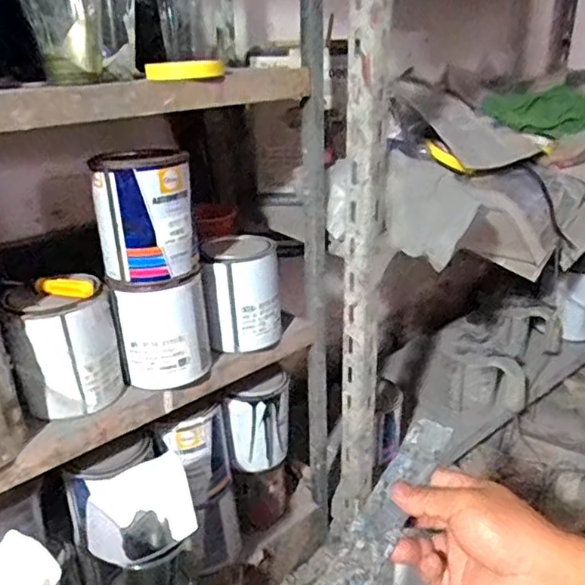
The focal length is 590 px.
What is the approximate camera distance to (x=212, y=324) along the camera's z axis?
2.476ft

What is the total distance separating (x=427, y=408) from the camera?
1277 mm

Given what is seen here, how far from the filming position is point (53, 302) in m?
0.62

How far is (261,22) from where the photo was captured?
1.04m

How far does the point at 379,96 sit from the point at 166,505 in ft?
1.77

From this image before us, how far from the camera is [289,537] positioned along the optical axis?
0.98 metres

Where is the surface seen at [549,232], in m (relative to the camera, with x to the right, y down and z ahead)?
(0.466, -0.109, 1.075)

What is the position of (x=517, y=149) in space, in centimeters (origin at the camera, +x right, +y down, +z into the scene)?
(38.9, -24.8, 102.6)

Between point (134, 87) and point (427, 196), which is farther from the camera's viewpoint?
point (427, 196)

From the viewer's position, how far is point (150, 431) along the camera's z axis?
763mm

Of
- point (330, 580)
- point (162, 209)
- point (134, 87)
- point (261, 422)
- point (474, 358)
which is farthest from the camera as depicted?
point (474, 358)

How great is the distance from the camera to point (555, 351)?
1495 mm

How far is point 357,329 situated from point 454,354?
481mm

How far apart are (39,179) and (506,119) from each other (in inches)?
39.81

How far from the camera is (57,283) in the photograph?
0.64 m

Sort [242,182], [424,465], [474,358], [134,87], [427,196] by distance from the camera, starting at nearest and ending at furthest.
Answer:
[424,465] → [134,87] → [427,196] → [242,182] → [474,358]

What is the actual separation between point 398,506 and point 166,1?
23.70 inches

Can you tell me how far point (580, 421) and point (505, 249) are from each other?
2.072ft

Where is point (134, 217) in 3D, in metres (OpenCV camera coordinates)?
(-0.167, -0.080, 0.631)

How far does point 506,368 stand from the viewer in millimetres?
1189

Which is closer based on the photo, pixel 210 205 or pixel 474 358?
pixel 210 205

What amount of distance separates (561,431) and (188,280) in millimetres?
1065

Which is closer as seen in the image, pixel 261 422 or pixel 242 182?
pixel 261 422
